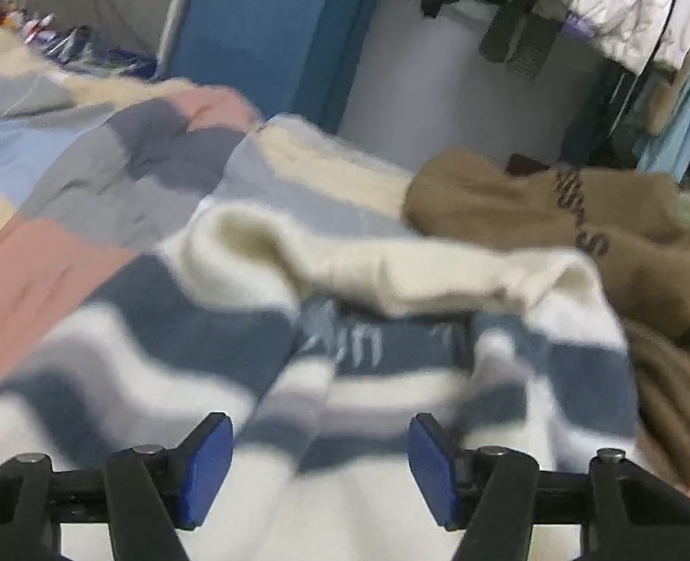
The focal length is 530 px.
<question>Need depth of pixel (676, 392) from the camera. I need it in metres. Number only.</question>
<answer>0.488</answer>
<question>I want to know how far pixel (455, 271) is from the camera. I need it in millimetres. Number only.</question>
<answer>478</answer>
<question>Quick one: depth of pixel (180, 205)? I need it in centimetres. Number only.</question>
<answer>59.7</answer>
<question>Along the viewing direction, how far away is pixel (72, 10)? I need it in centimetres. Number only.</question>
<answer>138.4</answer>
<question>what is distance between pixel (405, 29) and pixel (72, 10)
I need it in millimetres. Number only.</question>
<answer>1521</answer>
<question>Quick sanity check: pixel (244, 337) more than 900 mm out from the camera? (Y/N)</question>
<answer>N</answer>
